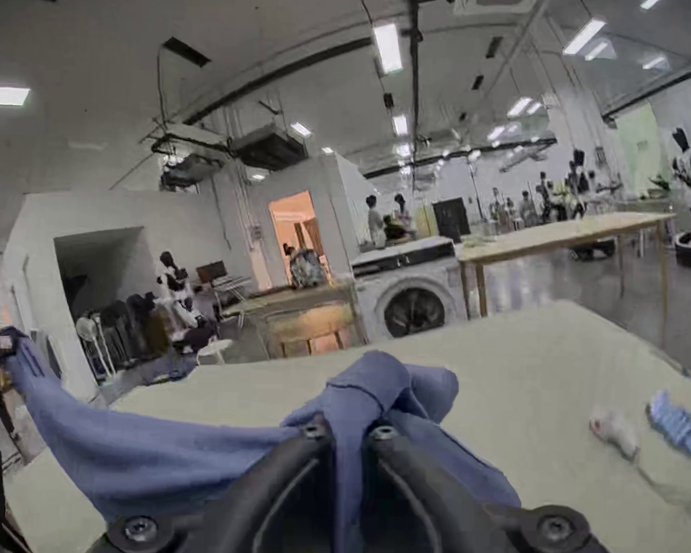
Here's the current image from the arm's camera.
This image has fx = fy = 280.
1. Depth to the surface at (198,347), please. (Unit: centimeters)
368.0 centimeters
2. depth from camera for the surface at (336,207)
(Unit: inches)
256.2 inches
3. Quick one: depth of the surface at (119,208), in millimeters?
3978 millimeters
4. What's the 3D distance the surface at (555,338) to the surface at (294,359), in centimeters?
98.6 centimeters
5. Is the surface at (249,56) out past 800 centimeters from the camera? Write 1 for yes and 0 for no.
0
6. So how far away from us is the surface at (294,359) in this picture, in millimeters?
1148 millimeters
